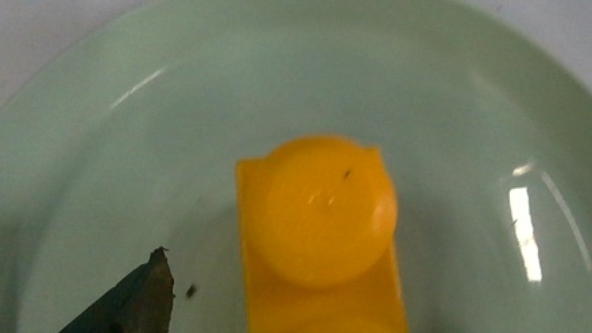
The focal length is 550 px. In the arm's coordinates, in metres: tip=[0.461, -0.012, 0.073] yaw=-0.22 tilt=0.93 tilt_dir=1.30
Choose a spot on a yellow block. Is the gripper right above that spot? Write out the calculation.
Yellow block: pixel (328, 301)
Spot straight below the gripper: (393, 288)
Error right in the picture ≈ -0.011 m
Error up in the picture ≈ -0.004 m
Picture right, in the arm's axes = (cos(yaw), sin(yaw)) = (cos(-0.22), sin(-0.22)) = (0.976, -0.218)
Picture up, in the arm's axes = (-sin(yaw), cos(yaw)) = (0.218, 0.976)
Move = error right × picture right + error up × picture up = -0.011 × (0.976, -0.218) + (-0.004) × (0.218, 0.976) = (-0.012, -0.002) m
New position = tip + move = (0.461, -0.012) + (-0.012, -0.002) = (0.449, -0.014) m
Length of the move = √((-0.012)² + (-0.002)²) = 0.012 m
Lined up (within 0.02 m)? 0.012 < 0.02, so yes
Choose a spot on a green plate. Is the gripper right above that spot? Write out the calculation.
Green plate: pixel (101, 109)
Spot straight below the gripper: (393, 288)
Error right in the picture ≈ -0.069 m
Error up in the picture ≈ 0.051 m
Picture right, in the arm's axes = (cos(yaw), sin(yaw)) = (cos(-0.22), sin(-0.22)) = (0.976, -0.218)
Picture up, in the arm's axes = (-sin(yaw), cos(yaw)) = (0.218, 0.976)
Move = error right × picture right + error up × picture up = -0.069 × (0.976, -0.218) + 0.051 × (0.218, 0.976) = (-0.056, 0.065) m
New position = tip + move = (0.461, -0.012) + (-0.056, 0.065) = (0.405, 0.053) m
Length of the move = √((-0.056)² + 0.065²) = 0.086 m
Lined up (within 0.02 m)? 0.086 ≥ 0.02, so no
